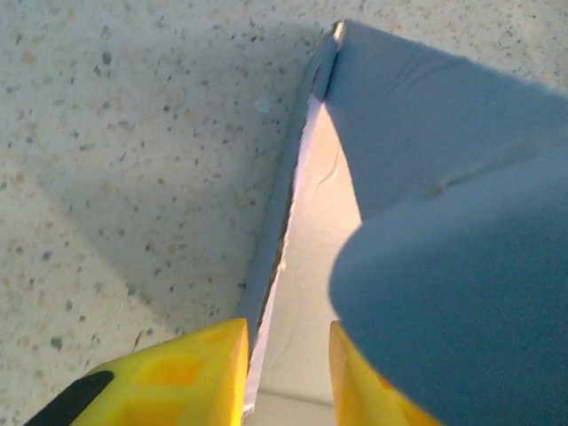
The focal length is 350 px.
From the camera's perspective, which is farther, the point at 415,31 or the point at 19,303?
the point at 415,31

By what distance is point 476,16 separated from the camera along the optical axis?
0.20 metres

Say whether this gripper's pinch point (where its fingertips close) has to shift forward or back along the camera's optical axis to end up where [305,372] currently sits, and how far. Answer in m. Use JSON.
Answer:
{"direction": "forward", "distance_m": 0.040}

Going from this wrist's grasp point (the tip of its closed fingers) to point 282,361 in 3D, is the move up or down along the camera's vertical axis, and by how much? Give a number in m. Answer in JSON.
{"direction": "down", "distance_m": 0.023}

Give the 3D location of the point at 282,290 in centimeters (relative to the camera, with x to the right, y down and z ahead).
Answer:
(0.0, 3.1, 13.7)

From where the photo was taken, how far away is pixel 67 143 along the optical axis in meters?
0.12

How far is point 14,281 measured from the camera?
0.11 metres

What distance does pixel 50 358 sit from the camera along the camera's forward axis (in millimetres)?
111

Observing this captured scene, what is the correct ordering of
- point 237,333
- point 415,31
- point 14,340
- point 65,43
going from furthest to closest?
1. point 415,31
2. point 65,43
3. point 14,340
4. point 237,333

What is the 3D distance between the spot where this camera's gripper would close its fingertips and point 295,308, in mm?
44

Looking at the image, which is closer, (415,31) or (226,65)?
(226,65)

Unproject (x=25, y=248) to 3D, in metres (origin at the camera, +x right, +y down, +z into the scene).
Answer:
(-0.086, 0.012, 0.114)

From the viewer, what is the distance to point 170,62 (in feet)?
0.46

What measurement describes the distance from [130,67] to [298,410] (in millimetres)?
148

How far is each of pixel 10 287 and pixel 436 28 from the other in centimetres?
22.8

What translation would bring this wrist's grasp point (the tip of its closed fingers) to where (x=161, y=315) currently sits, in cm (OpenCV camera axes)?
(-4.5, 0.2, 2.9)

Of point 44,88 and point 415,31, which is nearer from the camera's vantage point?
point 44,88

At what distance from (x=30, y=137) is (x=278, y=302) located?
0.354ft

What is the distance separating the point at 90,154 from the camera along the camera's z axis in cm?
12.5

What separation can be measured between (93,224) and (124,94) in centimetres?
5.2

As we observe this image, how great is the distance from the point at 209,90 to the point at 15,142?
0.07 m

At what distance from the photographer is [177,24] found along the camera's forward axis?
145 mm

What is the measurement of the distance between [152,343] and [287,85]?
119mm

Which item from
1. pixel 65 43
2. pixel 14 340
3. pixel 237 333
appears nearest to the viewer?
pixel 237 333

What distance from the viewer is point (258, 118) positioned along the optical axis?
0.484 feet

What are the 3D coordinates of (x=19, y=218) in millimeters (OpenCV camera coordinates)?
(-89, 2, 115)

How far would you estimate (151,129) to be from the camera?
134mm
